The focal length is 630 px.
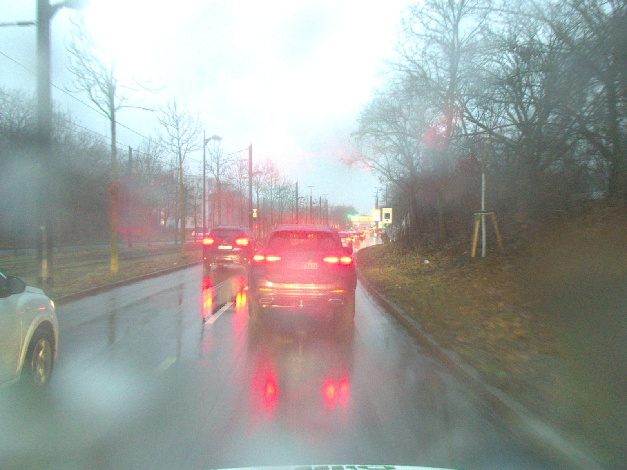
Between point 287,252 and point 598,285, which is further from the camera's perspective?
point 287,252

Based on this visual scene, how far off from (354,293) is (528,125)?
17.4m

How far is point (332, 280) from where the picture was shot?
10012 millimetres

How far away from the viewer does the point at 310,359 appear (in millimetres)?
9841

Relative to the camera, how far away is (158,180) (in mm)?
60381

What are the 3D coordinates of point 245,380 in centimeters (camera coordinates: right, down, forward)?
(-105, 214, 978)

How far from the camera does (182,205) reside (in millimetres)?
29615

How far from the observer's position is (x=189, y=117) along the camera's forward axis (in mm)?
29924

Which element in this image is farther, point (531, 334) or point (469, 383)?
point (531, 334)

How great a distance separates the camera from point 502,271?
544 inches

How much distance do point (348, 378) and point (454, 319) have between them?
1.84 metres

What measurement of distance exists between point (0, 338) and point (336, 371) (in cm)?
580

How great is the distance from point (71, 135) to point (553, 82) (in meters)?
32.1

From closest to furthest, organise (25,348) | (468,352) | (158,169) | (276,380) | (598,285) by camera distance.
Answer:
(25,348)
(468,352)
(598,285)
(276,380)
(158,169)

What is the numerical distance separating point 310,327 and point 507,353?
3.69 m

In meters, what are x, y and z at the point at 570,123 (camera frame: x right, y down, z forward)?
(6.09, -2.52, 15.00)

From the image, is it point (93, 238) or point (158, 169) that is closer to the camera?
point (158, 169)

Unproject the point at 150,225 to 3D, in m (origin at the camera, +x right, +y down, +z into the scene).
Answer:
(-15.53, -0.88, 60.12)

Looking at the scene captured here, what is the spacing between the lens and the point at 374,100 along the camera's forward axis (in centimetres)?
2726

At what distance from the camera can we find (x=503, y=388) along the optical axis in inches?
227

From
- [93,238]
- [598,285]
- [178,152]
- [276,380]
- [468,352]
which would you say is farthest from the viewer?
[93,238]

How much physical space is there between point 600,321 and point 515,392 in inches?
95.1

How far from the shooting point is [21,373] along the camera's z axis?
529cm
